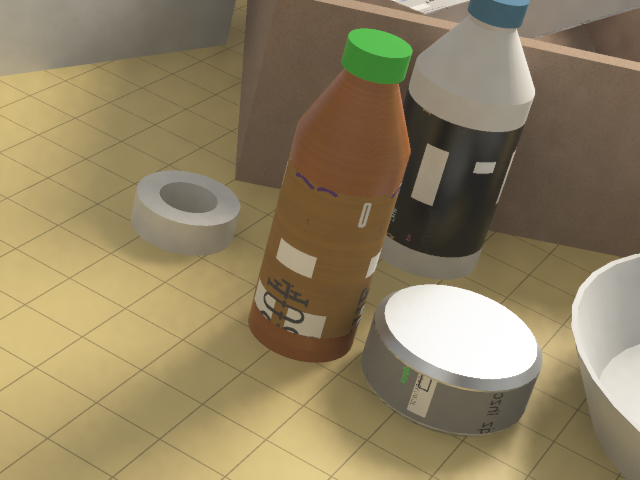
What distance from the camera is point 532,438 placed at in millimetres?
698

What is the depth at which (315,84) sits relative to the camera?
81.7 cm

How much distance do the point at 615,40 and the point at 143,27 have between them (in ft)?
1.272

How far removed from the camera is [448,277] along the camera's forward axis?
0.807m

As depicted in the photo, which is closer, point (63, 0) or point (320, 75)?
point (320, 75)

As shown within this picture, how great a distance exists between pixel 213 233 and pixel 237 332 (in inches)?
2.79

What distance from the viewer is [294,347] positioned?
2.308 feet

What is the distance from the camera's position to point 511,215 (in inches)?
34.01

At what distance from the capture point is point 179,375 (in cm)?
67.5

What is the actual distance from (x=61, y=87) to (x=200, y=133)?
0.093m

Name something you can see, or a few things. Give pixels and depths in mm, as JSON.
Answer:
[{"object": "can", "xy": [451, 360], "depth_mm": 675}]

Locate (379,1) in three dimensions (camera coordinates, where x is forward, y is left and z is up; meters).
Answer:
(0.956, -0.040, 0.159)

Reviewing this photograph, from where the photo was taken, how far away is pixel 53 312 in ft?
2.276

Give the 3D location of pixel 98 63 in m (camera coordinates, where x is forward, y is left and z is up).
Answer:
(0.939, 0.145, 0.115)

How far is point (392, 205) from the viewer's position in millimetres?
680

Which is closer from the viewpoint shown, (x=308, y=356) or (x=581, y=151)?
(x=308, y=356)

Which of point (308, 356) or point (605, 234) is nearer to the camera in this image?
point (308, 356)

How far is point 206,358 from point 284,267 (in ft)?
0.190
